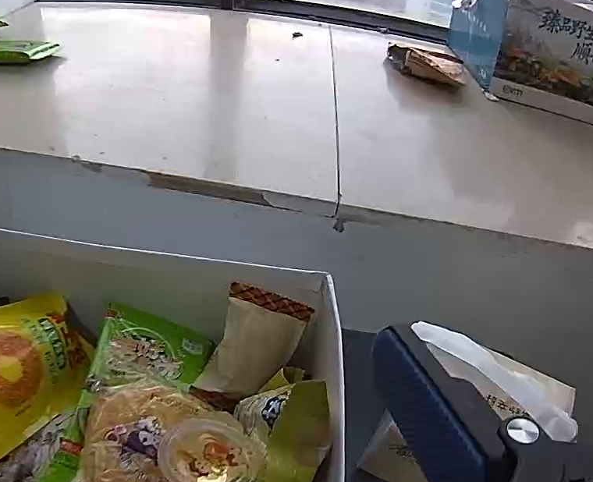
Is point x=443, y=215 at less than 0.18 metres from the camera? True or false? false
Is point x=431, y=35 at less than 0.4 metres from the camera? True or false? false
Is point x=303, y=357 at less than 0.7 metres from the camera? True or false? true
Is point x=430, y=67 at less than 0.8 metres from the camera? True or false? true
